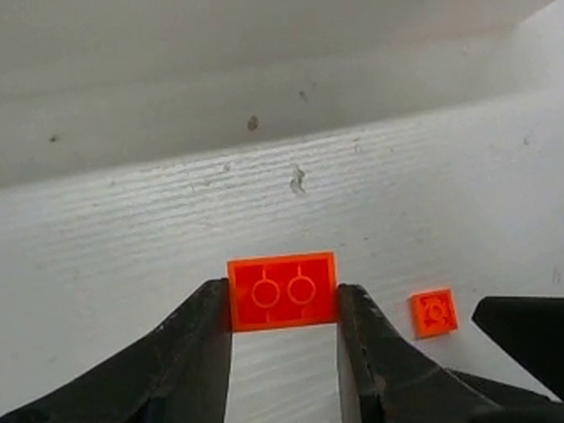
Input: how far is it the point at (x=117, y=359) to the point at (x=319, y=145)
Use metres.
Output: 0.167 meters
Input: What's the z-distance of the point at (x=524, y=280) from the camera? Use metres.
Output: 0.268 meters
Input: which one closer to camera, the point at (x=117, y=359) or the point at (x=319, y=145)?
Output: The point at (x=117, y=359)
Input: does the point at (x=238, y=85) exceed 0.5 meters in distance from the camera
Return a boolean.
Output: False
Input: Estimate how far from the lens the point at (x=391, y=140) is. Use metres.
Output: 0.264 meters
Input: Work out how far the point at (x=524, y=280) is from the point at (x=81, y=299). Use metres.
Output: 0.174 meters
